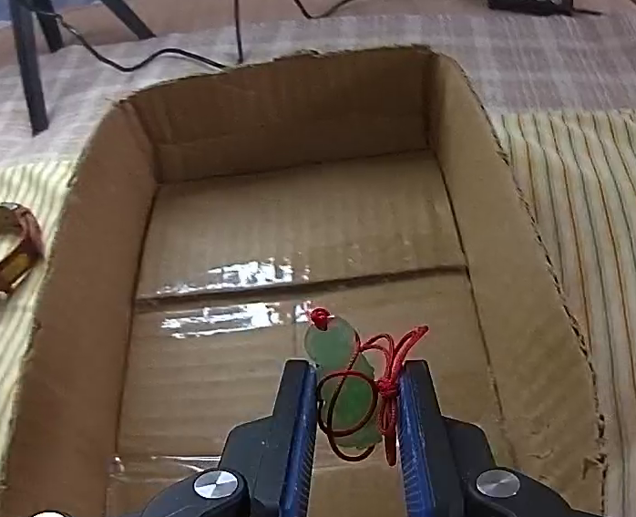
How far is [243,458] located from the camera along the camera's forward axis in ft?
0.296

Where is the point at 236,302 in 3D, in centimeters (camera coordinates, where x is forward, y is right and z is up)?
(24.6, -3.6, -1.9)

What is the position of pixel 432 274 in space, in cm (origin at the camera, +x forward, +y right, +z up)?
(24.0, 4.9, -0.7)

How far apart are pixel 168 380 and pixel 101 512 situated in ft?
0.209

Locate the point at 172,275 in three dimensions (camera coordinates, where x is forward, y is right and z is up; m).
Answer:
(0.260, -0.069, -0.008)

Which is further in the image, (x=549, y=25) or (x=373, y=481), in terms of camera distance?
(x=549, y=25)

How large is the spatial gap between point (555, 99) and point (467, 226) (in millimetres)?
137

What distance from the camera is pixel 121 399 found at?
0.224 meters

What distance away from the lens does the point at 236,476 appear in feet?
0.270

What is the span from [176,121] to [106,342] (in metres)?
0.118

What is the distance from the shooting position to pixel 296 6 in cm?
43.0

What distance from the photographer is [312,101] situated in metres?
0.270

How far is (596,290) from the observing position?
224 millimetres

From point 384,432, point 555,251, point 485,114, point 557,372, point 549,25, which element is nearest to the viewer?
point 384,432

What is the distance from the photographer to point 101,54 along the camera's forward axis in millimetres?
436

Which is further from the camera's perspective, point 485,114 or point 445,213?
point 445,213

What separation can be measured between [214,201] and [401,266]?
10.5 centimetres

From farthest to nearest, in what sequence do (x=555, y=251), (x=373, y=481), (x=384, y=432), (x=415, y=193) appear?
(x=415, y=193)
(x=555, y=251)
(x=373, y=481)
(x=384, y=432)

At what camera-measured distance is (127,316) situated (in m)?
0.244

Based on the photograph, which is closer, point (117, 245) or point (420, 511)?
point (420, 511)

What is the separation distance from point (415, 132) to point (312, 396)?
0.197m

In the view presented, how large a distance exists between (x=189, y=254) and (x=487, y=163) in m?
0.144

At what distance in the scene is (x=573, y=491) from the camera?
13.9cm
